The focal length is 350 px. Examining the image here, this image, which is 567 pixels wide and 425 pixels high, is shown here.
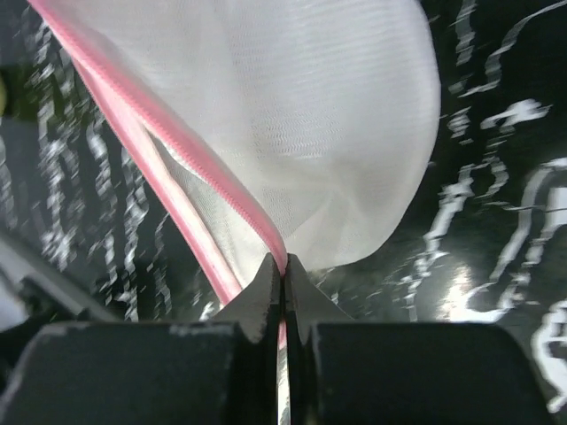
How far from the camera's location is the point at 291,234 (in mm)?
222

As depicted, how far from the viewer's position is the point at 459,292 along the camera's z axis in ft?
0.630

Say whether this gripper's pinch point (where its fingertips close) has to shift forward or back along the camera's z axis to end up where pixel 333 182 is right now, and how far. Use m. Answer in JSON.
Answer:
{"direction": "forward", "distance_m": 0.058}

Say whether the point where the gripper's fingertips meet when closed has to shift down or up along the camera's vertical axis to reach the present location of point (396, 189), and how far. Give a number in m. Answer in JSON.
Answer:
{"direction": "up", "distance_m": 0.034}

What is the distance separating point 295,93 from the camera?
0.201m

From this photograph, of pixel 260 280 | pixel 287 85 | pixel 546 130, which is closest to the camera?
pixel 260 280

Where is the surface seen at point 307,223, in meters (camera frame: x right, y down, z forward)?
(0.013, 0.005, 0.218)

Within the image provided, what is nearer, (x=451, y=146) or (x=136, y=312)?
(x=451, y=146)

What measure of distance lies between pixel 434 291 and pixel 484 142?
0.086 meters

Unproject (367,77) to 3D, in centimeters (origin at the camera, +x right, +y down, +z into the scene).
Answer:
(4.3, -7.5, 18.6)

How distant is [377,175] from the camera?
0.648 ft

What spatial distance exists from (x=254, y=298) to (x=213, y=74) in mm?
167

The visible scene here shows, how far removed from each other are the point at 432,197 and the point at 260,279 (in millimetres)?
121

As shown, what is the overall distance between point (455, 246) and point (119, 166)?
29.2 cm

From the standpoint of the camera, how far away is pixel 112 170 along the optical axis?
0.333 meters

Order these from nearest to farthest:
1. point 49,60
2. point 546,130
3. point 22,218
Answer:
1. point 546,130
2. point 49,60
3. point 22,218

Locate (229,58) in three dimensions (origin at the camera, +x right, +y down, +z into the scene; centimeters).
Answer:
(-3.5, -9.5, 20.9)

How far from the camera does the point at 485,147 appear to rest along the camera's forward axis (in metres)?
0.171

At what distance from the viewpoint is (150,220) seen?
0.319m

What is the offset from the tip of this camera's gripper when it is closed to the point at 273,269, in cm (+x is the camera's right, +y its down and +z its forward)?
(-0.3, -0.1, -2.8)

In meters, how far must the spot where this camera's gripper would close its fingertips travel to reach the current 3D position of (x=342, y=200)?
0.075

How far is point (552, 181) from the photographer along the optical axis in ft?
0.525

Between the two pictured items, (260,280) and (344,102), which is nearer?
(260,280)

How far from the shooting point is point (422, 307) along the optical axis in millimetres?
205

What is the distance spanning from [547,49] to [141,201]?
1.008 feet

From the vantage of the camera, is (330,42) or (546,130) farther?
(330,42)

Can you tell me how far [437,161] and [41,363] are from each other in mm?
188
